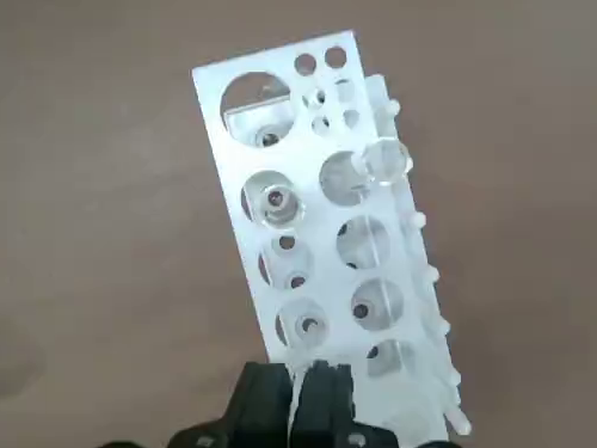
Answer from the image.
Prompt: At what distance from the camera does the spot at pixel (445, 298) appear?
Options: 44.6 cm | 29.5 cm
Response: 29.5 cm

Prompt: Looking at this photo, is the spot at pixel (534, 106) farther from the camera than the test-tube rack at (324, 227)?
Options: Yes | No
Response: Yes

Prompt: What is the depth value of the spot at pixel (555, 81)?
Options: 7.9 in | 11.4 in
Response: 11.4 in

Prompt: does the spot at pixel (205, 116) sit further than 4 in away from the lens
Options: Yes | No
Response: Yes

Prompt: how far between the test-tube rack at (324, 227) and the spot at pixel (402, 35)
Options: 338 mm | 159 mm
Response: 159 mm

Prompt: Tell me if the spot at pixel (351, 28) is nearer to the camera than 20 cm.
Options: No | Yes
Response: No

